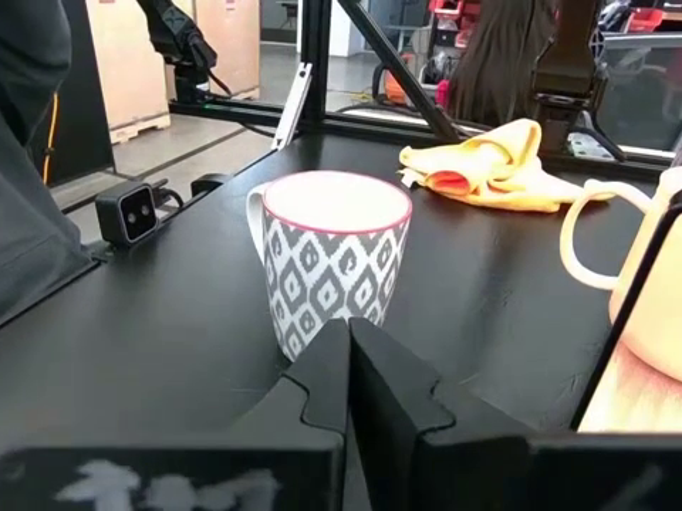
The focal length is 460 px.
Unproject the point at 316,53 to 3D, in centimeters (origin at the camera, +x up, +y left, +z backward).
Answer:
(31.1, 4.0, -70.4)

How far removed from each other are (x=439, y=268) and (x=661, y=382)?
192 millimetres

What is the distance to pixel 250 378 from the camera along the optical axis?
11.01 inches

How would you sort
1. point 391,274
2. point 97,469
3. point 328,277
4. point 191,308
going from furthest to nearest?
point 191,308 > point 391,274 > point 328,277 > point 97,469

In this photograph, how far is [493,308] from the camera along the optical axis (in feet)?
1.209

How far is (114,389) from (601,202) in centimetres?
56.4

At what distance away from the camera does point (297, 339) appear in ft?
0.893

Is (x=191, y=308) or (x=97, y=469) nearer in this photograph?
(x=97, y=469)

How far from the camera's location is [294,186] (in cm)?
27.0

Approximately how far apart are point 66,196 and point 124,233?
2310 millimetres

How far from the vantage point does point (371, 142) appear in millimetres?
730

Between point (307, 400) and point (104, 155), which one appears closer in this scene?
point (307, 400)

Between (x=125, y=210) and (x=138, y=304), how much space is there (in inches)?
3.90

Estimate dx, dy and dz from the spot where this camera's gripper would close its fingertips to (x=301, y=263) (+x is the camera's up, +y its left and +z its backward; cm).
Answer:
(1.5, 2.1, -13.0)

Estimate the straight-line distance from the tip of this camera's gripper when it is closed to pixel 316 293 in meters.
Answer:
0.137

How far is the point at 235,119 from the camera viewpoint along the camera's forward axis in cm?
81.3

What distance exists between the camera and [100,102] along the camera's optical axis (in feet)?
8.246

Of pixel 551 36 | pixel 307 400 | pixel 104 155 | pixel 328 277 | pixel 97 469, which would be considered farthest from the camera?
pixel 104 155

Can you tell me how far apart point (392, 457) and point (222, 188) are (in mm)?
496

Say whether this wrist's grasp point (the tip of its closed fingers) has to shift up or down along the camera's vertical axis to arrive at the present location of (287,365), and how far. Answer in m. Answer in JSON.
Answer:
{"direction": "down", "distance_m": 0.051}

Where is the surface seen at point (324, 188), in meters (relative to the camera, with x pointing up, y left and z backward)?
(0.040, 0.010, -0.273)

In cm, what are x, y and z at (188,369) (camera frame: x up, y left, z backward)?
(-7.2, 9.7, -28.1)

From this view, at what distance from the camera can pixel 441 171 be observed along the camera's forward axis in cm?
54.7

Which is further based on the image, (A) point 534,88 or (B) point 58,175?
(B) point 58,175

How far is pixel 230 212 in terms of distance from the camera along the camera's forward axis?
1.570ft

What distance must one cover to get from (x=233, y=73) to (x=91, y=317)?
3935mm

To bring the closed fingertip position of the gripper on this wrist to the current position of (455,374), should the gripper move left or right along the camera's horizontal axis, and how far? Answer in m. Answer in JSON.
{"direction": "right", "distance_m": 0.072}
